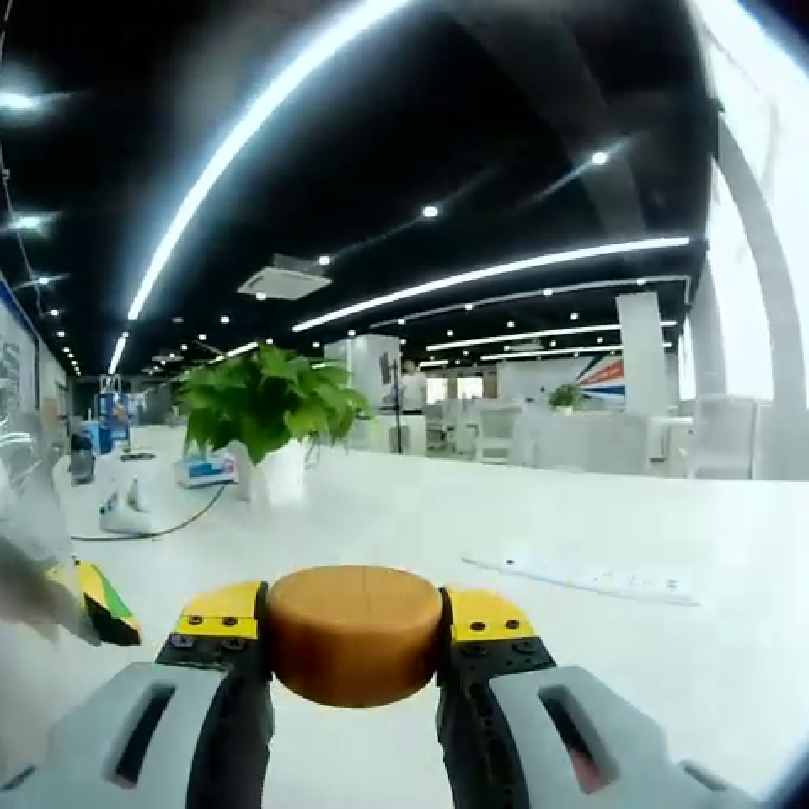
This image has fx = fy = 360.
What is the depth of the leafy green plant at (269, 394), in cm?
65.3
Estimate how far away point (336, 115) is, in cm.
175.4
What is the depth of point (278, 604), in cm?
8.4
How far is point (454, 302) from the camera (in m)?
4.722
